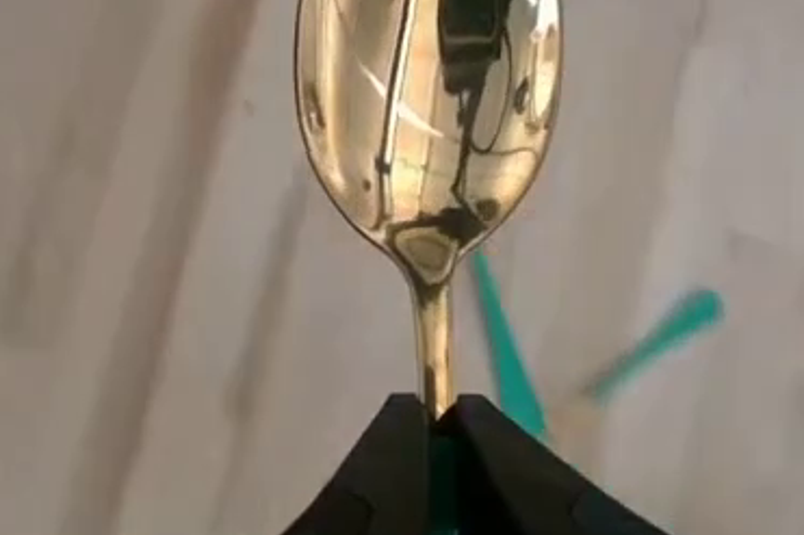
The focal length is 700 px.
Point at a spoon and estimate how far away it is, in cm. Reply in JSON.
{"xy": [425, 85], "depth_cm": 9.7}
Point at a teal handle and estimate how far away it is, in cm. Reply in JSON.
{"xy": [430, 429], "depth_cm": 9.3}
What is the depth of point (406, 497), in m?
0.072
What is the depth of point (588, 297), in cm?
37.8
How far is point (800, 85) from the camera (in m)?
0.405
